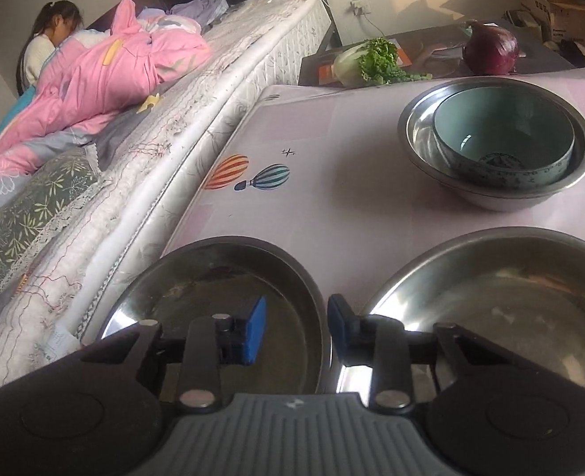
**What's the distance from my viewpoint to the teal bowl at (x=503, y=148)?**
0.237 metres

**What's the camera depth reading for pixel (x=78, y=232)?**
0.328 metres

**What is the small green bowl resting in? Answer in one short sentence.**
The small green bowl is resting in a metal bowl.

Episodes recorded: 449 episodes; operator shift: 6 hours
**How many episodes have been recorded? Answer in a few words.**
449 episodes

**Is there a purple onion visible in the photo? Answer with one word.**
Yes

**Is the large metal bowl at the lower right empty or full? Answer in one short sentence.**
The large metal bowl at the lower right is empty.

